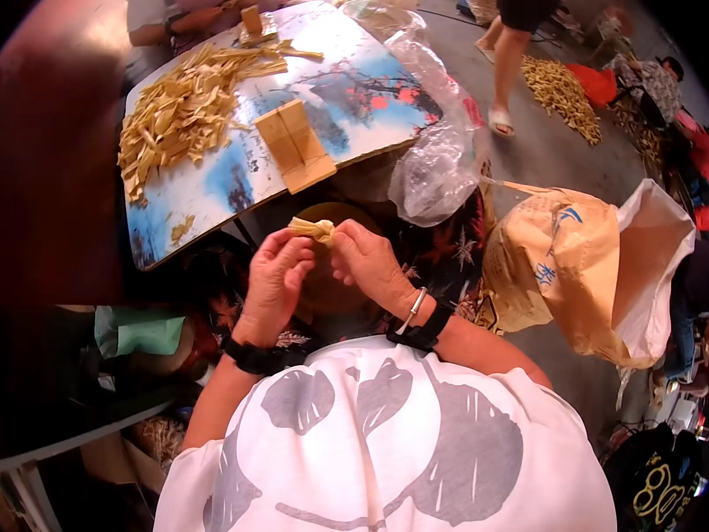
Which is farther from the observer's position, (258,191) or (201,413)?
(258,191)

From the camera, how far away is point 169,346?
2.073ft

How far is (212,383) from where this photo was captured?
28.8cm

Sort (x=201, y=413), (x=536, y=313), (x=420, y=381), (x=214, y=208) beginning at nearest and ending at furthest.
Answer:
(x=420, y=381), (x=201, y=413), (x=214, y=208), (x=536, y=313)

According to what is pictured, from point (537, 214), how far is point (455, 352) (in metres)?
0.48

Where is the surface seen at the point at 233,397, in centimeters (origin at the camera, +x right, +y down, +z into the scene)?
(-14.7, 15.9, 28.1)

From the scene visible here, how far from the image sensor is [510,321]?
734 mm

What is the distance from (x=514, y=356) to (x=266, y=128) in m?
0.45

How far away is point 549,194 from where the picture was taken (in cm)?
44.4

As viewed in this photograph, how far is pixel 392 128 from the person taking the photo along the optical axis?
1.292ft

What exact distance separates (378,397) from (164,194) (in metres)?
0.46

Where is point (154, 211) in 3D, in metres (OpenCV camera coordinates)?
(-0.343, -0.104, 0.376)

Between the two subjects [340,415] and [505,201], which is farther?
[505,201]

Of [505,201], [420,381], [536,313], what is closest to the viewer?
[420,381]

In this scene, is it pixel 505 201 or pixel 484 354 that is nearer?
pixel 484 354

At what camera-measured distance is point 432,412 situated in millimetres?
198

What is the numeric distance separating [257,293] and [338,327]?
0.52m

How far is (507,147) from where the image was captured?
0.92m

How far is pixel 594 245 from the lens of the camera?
0.24m

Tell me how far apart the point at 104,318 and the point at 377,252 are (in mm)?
755

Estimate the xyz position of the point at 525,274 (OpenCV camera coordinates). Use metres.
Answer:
(0.404, 0.010, 0.555)

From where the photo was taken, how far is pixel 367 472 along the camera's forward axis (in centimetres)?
14.5

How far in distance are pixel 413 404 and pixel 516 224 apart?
57.0cm
